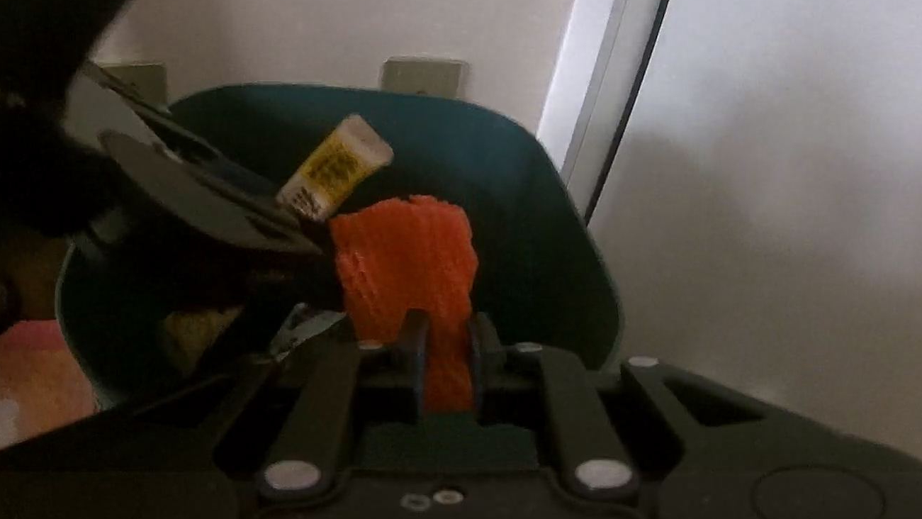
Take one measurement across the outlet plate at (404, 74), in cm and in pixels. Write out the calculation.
Real span ≈ 8.4 cm
Opposite edges: (382, 71), (464, 80)
Span in pixels = √((464 - 382)² + (80 - 71)²) = 82 px
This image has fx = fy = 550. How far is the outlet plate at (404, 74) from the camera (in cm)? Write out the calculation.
Distance = focal length × real span / span in pixels = 550 × 8.4 / 82 = 56.3 cm
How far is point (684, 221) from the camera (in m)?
0.468
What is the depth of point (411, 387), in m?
0.093
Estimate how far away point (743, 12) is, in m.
0.380
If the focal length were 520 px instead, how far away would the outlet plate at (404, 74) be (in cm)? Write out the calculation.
Distance = focal length × real span / span in pixels = 520 × 8.4 / 82 = 53.3 cm
